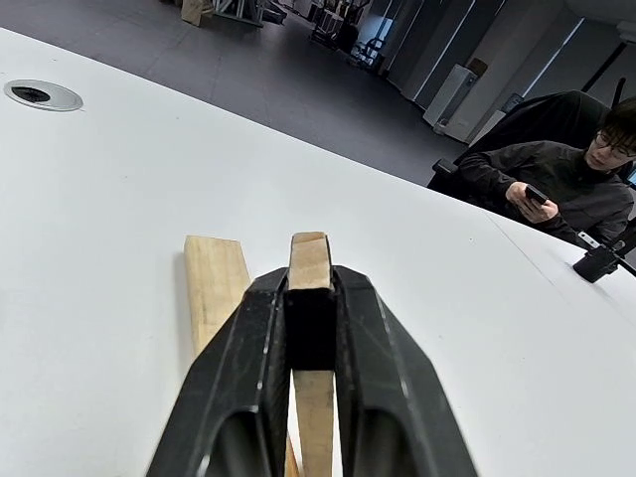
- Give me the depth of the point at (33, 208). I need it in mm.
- About 190 mm.
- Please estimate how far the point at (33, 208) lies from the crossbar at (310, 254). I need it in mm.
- About 209 mm.
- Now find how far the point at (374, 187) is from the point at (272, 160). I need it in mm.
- About 163 mm.
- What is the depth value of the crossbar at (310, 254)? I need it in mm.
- About 83 mm.
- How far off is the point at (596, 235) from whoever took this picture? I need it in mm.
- About 1089 mm.
